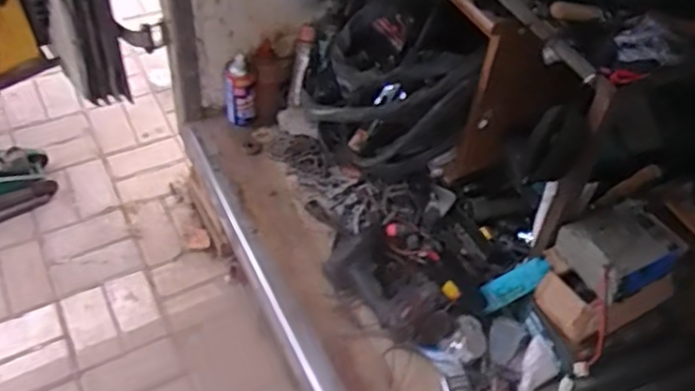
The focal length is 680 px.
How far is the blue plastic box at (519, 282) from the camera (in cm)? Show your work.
Edge pixels: (484, 303), (550, 264)
Real size ≈ 13.5 cm
Size in the image = sqrt((550 - 484)^2 + (303 - 264)^2) = 77 px
Depth = focal length * real size / size in the image = 680 * 13.5 / 77 = 119.2 cm
